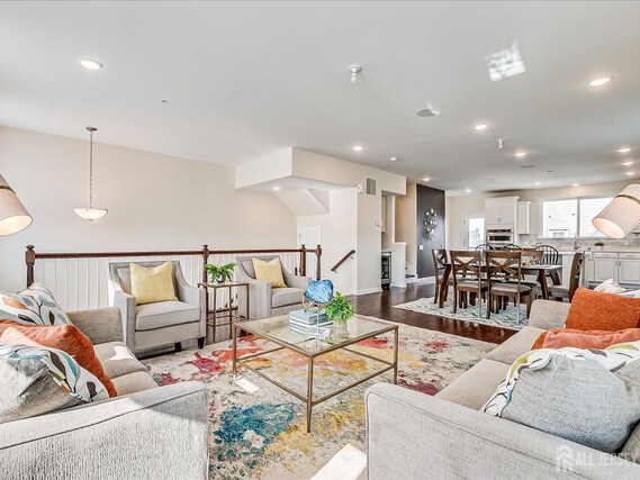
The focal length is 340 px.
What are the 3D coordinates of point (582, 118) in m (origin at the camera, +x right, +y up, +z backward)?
(3.15, 1.46, -4.17)

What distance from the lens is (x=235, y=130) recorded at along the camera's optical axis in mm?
4631

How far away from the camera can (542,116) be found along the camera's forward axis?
13.4 feet

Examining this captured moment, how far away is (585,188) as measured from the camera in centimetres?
883

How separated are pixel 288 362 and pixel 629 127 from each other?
5.18m

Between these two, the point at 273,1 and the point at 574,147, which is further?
the point at 574,147

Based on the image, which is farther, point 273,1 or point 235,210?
point 235,210

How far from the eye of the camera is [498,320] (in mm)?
4631

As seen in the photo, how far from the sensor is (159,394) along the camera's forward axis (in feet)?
3.39

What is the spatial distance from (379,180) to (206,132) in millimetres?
3869

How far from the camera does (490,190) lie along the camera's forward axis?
33.1 feet

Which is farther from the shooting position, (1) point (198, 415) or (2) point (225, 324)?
(2) point (225, 324)

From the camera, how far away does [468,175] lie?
7865 mm

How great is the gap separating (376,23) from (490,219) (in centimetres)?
887

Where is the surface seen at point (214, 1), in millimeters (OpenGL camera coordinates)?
(-661, 1489, -2127)

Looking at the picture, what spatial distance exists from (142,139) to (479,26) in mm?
4626

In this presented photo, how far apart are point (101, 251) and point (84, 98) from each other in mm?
2576

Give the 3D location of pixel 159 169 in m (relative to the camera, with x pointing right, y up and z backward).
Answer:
(-2.79, 1.23, -5.88)

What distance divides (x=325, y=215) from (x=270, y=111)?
11.9 feet

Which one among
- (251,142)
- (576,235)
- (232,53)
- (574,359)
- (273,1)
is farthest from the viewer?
(576,235)

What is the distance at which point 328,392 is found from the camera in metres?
2.43

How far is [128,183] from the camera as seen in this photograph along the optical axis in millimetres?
5547

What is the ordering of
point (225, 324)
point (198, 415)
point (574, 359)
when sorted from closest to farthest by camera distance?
point (574, 359), point (198, 415), point (225, 324)
